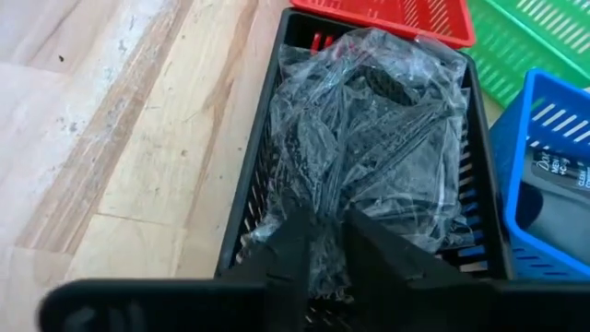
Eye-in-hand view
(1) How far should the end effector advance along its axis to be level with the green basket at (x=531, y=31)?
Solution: Around 108 mm.
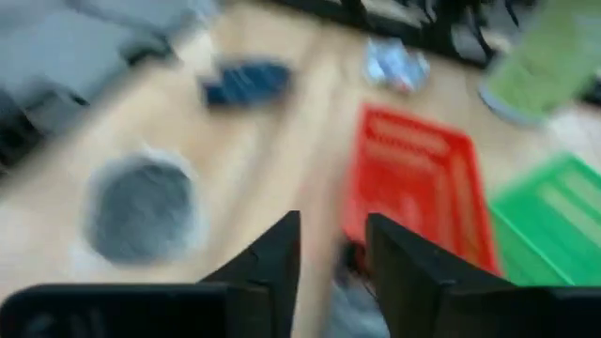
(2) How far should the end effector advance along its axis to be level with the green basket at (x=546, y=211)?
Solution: Around 201 mm.
